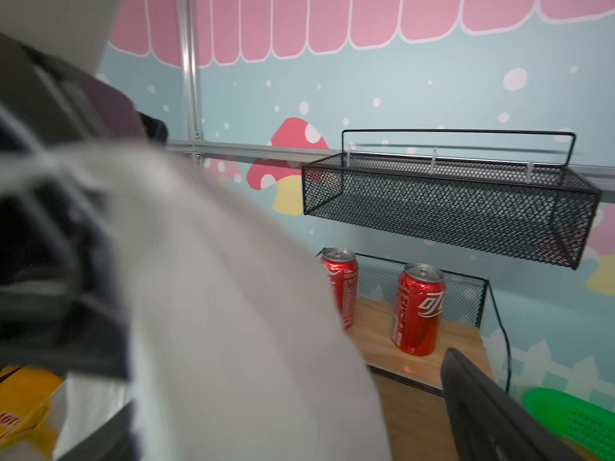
Q1. What is the depth value of the point at (486, 87)?
Options: 76 cm | 41 cm | 143 cm | 267 cm
A1. 41 cm

Q2. What's the range from the camera to the point at (435, 144)?
Options: 47 cm | 11 cm | 22 cm
A2. 47 cm

Q3. Along the viewing direction, how far away is the point at (392, 363)?
Options: 17 cm | 36 cm
A3. 36 cm

Q4. Pick the farther one: the point at (42, 413) or the point at (488, 49).
Options: the point at (488, 49) | the point at (42, 413)
A4. the point at (488, 49)

